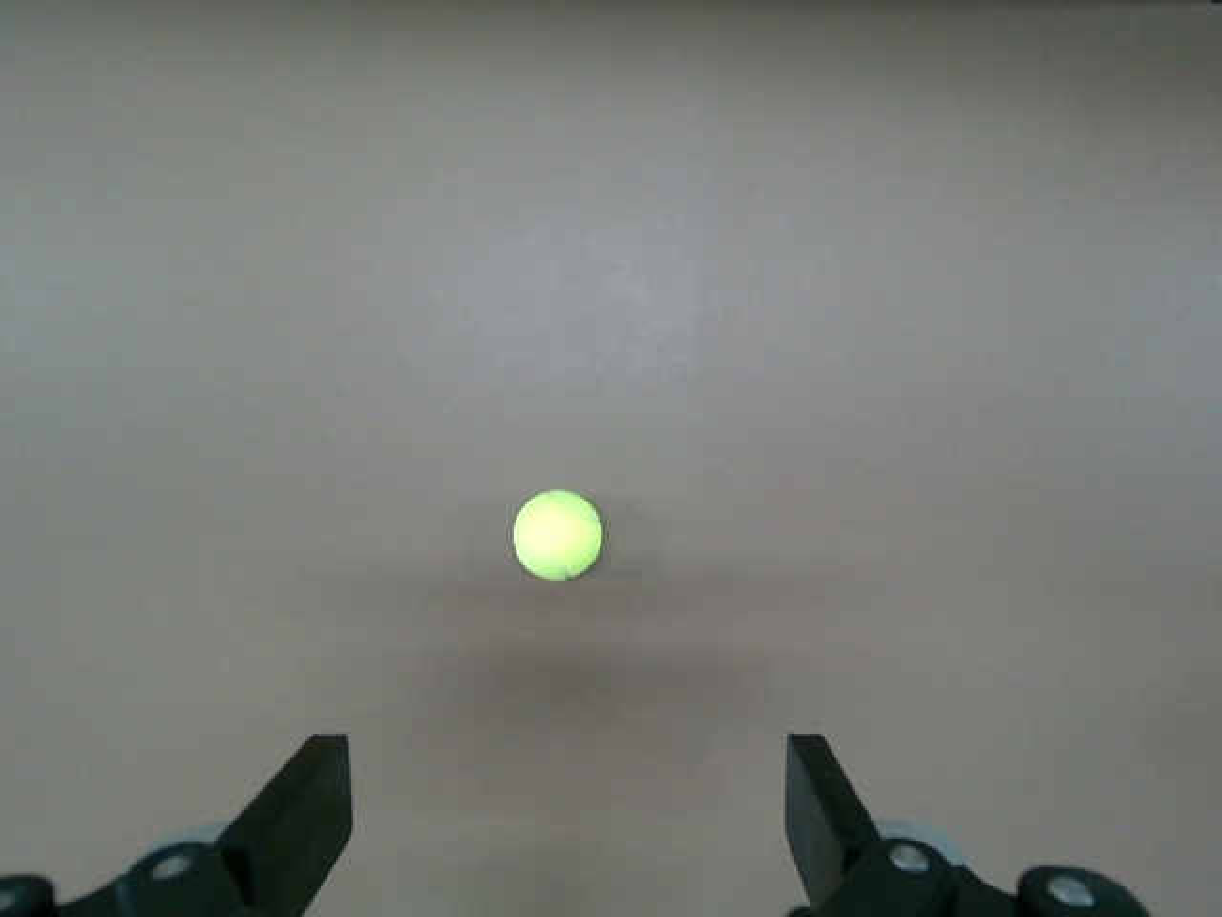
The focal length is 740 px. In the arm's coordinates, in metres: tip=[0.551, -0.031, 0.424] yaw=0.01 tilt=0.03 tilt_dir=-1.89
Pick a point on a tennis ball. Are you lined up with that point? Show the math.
Tennis ball: at (558, 535)
Spot straight below the gripper: (609, 485)
Error right in the image ≈ -0.036 m
Error up in the image ≈ -0.029 m
Image right, in the arm's axes = (cos(yaw), sin(yaw)) = (cos(0.01), sin(0.01)) = (1.000, 0.010)
Image up, in the arm's axes = (-sin(yaw), cos(yaw)) = (-0.010, 1.000)
Move = error right * image right + error up * image up = -0.036 * (1.000, 0.010) + (-0.029) * (-0.010, 1.000) = (-0.036, -0.029) m
Target = tip + move = (0.551, -0.031) + (-0.036, -0.029) = (0.515, -0.060) m
Distance to move = sqrt((-0.036)^2 + (-0.029)^2) = 0.046 m
Lined up (within 0.02 m)? 0.046 >= 0.02, so no
